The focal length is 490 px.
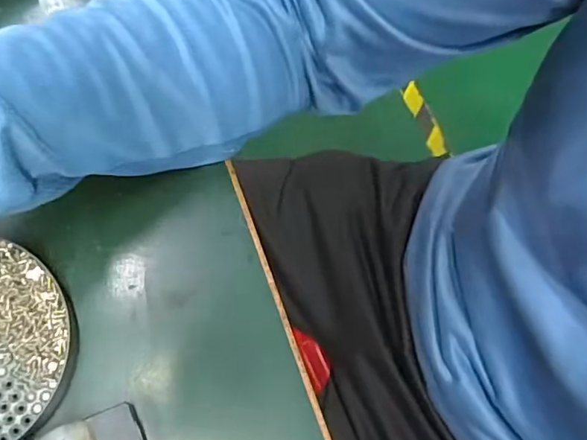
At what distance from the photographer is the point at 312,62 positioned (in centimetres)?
29.8

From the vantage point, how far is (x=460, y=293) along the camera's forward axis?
0.398m

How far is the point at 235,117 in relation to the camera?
27.8 centimetres

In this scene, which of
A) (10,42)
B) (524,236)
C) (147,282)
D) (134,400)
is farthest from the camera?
(524,236)

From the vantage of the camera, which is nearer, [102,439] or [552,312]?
[102,439]

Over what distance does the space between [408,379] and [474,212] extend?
15.7 cm

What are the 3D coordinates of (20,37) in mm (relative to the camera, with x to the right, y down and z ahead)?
(-109, -73, 188)

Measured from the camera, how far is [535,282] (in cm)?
33.3

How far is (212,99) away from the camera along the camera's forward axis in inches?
10.21

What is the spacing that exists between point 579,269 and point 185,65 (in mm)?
239

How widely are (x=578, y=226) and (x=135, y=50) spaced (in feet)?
0.786

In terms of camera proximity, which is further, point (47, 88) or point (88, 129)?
point (88, 129)

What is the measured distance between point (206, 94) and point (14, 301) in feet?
0.476

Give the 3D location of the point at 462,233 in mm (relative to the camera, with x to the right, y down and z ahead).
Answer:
(129, 11, 410)

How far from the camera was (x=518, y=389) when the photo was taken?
0.345m

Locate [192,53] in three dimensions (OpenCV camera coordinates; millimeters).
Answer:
(-51, -82, 245)

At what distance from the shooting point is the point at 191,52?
0.244 meters

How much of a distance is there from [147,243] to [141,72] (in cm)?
10.0

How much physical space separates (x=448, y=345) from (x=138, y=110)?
0.294 metres

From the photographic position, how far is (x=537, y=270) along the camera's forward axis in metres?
0.332

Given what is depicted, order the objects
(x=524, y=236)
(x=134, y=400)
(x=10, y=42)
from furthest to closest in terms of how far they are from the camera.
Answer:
(x=524, y=236) → (x=134, y=400) → (x=10, y=42)

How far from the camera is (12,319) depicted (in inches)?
9.11

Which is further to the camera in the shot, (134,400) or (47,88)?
(134,400)
